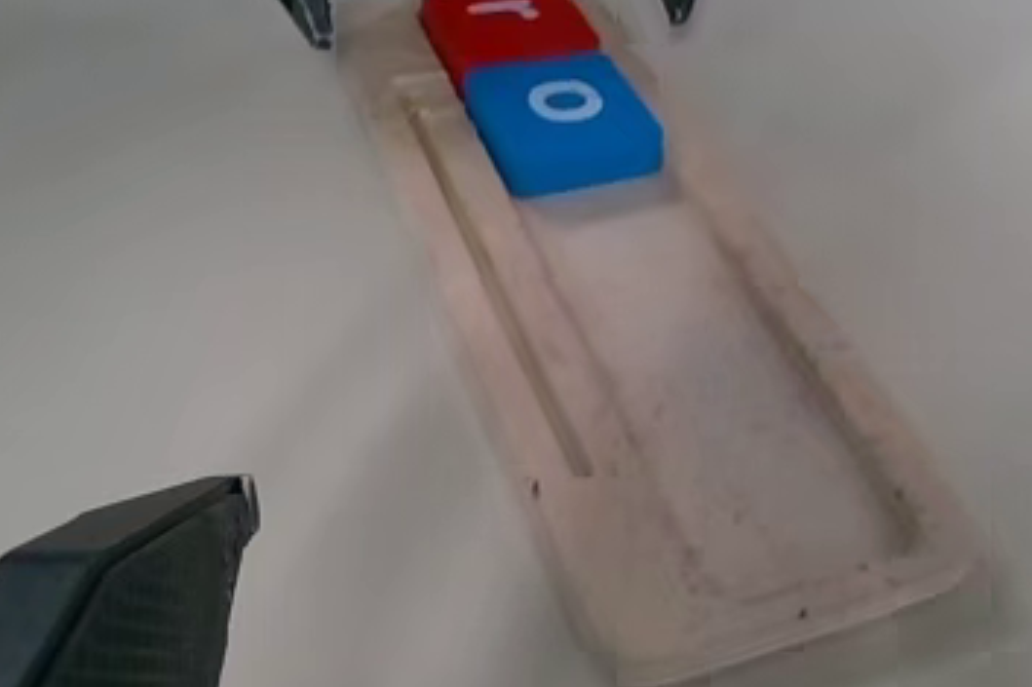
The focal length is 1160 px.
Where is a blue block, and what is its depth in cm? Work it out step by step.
Pixel: (562, 124)
Endpoints: (483, 136), (648, 109)
Size in pixels = sqrt((648 - 483)^2 + (136 - 109)^2) = 167 px
True size ≈ 3.6 cm
Distance from the camera = focal length * true size / size in pixels = 1160 * 3.6 / 167 = 25.0 cm
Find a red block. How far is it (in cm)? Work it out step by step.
Pixel: (504, 21)
Endpoints: (433, 41), (571, 3)
Size in pixels = sqrt((571 - 433)^2 + (41 - 3)^2) = 143 px
True size ≈ 3.5 cm
Distance from the camera = focal length * true size / size in pixels = 1160 * 3.5 / 143 = 28.4 cm
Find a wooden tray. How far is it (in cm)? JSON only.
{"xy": [738, 504], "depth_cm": 18.6}
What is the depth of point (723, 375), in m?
0.21
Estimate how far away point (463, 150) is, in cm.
25.0
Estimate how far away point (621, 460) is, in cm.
19.2
